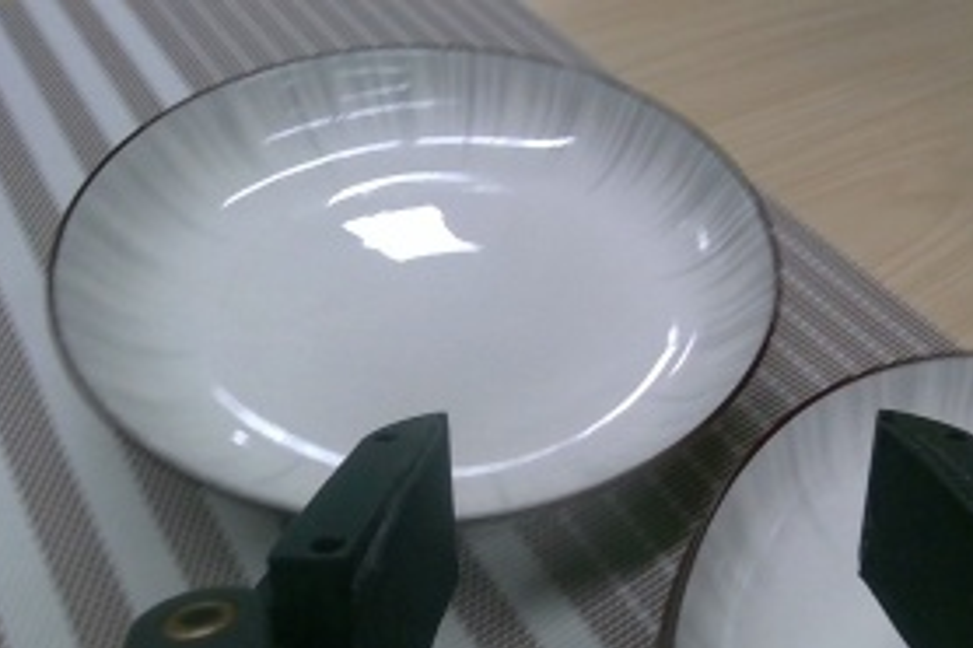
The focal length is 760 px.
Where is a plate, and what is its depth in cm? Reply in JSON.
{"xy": [400, 236], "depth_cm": 24.0}
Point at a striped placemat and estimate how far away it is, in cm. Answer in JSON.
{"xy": [29, 530], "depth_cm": 17.3}
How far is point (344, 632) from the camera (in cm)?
6.3
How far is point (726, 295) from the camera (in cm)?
21.2
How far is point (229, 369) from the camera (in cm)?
20.4
